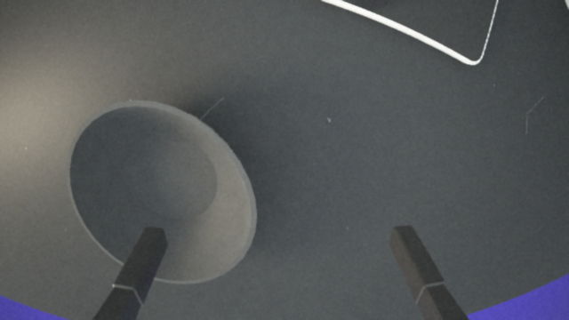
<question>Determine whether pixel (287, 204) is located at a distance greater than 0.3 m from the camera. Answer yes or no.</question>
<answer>No.</answer>
